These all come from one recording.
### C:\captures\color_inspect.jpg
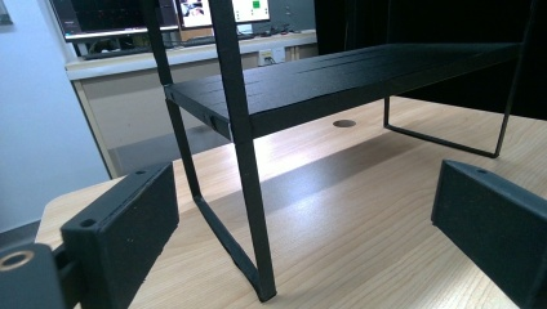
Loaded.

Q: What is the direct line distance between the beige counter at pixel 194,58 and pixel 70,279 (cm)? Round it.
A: 70
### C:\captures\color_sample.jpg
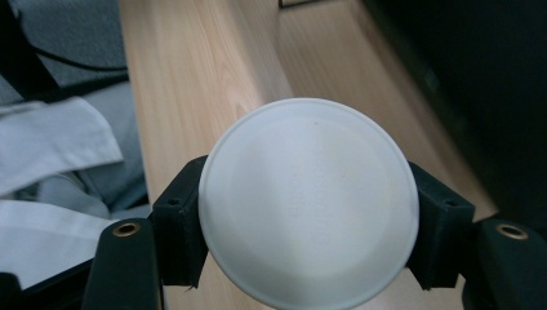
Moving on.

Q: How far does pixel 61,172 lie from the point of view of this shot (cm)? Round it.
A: 44
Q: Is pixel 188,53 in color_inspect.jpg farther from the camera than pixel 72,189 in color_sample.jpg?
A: yes
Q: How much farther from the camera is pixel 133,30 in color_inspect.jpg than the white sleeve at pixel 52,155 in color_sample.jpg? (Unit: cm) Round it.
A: 30
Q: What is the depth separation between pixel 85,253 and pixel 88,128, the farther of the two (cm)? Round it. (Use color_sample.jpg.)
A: 12
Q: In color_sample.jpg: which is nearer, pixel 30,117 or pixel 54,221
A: pixel 54,221
